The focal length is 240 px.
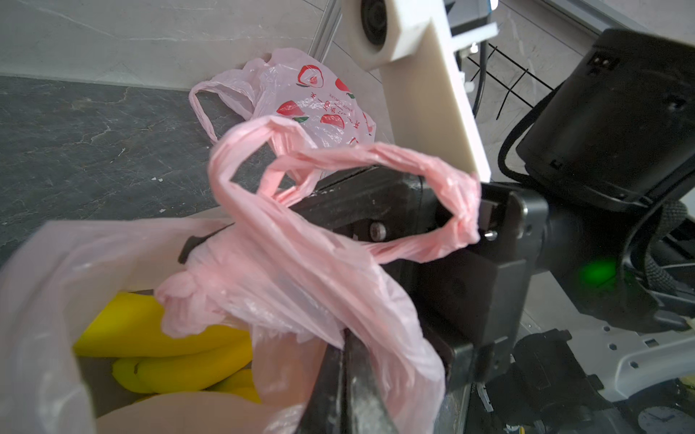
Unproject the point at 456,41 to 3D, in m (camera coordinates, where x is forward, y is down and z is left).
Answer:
(0.085, -0.054, -0.039)

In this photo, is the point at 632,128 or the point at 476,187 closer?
the point at 476,187

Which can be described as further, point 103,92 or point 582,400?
point 103,92

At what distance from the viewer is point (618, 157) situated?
10.6 cm

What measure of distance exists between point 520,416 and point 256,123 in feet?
1.530

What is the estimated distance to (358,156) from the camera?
0.239ft

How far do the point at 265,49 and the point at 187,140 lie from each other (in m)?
0.334

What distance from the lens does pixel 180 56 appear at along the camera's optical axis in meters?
0.476

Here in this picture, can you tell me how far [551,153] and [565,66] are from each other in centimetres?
51.2

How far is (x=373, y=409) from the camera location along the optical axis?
0.059 metres

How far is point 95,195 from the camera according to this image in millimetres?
277

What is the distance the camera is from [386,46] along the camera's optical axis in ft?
0.275

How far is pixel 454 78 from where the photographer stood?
0.085 meters

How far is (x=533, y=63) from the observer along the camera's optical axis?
1.592 feet

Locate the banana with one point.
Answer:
(158, 337)

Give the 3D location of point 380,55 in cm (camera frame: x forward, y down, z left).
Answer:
(8.8, -5.2, -1.2)

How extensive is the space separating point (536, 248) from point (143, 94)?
571mm
